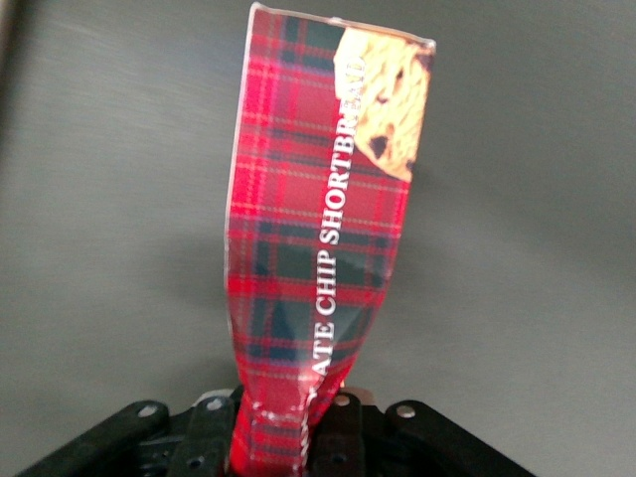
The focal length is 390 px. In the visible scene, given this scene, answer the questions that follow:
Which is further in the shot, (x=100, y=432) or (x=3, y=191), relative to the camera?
(x=3, y=191)

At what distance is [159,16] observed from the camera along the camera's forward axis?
0.514 feet

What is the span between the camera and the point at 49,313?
0.547 feet

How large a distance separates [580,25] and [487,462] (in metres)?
0.20

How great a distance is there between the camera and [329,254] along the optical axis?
92mm

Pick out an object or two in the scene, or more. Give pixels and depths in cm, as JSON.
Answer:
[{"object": "tartan carton", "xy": [318, 258], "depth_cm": 9.2}]

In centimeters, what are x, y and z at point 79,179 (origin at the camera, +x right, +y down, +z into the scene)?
(-10.2, -2.7, 16.1)

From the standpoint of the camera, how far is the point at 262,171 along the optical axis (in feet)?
0.29

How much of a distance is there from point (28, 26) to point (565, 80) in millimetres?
234

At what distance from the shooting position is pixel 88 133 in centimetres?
15.9

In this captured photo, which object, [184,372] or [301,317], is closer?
[301,317]

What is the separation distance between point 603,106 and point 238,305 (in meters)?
0.20

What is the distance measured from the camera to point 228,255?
0.09 metres

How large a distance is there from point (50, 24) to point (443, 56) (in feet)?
0.54

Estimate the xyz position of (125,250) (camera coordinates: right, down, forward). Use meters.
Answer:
(-0.085, 0.003, 0.168)

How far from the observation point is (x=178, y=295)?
17.4 cm

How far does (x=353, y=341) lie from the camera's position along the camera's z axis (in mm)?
94
